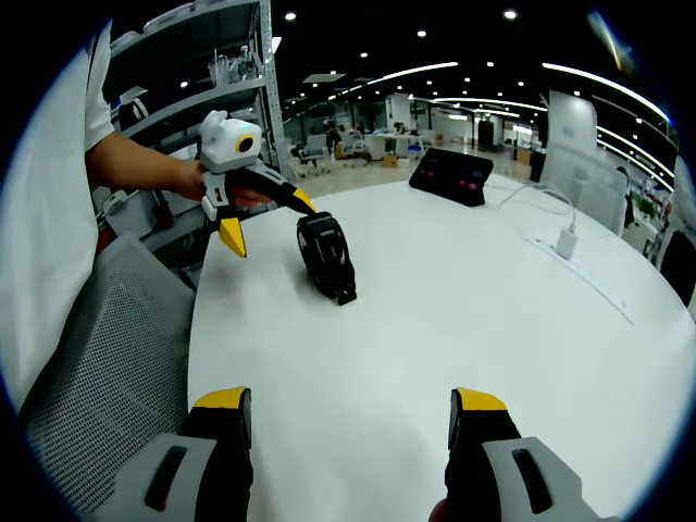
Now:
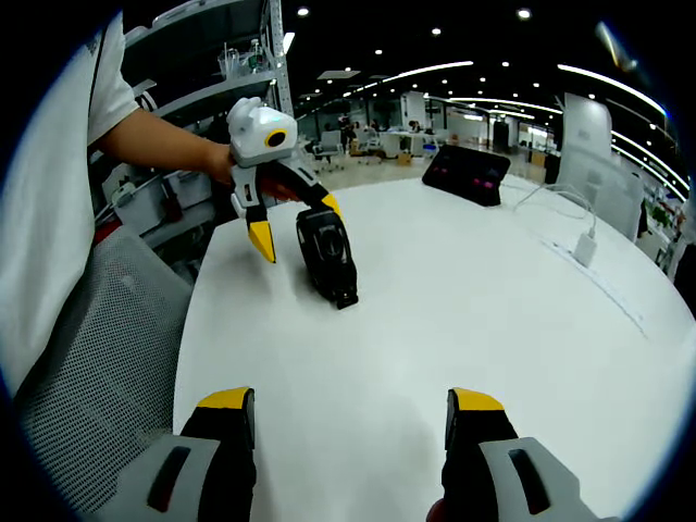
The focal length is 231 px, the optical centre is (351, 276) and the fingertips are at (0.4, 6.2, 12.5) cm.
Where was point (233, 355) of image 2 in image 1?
[243, 353]
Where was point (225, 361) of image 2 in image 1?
[236, 360]
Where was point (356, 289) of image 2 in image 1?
[355, 286]
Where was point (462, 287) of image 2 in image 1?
[451, 282]
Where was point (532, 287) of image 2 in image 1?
[516, 280]
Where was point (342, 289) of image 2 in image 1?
[342, 288]
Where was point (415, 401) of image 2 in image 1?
[413, 401]
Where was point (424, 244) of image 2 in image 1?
[414, 244]
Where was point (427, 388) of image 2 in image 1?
[425, 388]
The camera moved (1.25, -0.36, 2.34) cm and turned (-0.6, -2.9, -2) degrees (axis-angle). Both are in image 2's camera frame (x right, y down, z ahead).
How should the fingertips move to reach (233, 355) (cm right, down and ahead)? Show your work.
In image 1: (243, 353)
Lens distortion: too large to triangulate
Depth ≈ 20.3 cm
Right of the camera ≈ -12.0 cm
Down from the camera ≈ 8.0 cm
From the fingertips = (right, down, depth) - fingertips = (-12.0, 8.0, 20.3) - (0.4, 6.2, 12.5) = (-12.4, 1.8, 7.8) cm
Would closing now pinch that exact spot? no
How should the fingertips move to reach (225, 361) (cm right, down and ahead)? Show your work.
In image 1: (236, 360)
Lens distortion: too large to triangulate
Depth ≈ 19.6 cm
Right of the camera ≈ -12.7 cm
Down from the camera ≈ 8.6 cm
From the fingertips = (right, down, depth) - fingertips = (-12.7, 8.6, 19.6) - (0.4, 6.2, 12.5) = (-13.1, 2.4, 7.1) cm
Would closing now pinch that exact spot? no
